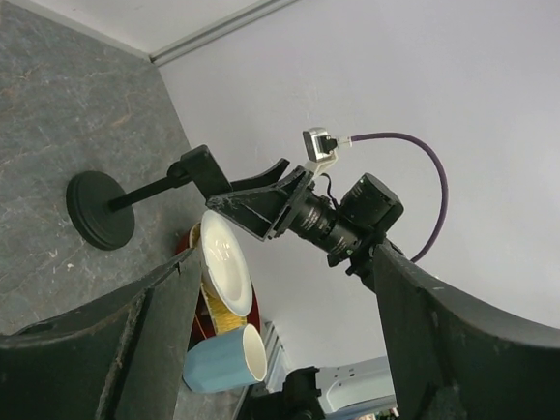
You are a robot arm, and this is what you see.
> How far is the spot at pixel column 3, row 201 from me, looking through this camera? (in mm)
around 391 millimeters
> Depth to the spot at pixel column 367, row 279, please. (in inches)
around 19.8 inches
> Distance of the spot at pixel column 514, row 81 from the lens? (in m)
around 0.810 meters
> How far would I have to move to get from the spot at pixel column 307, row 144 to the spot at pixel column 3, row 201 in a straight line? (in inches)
around 13.4 inches
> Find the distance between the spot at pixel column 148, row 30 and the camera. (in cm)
around 79.2 centimeters
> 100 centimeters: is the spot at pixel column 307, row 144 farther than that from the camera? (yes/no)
no
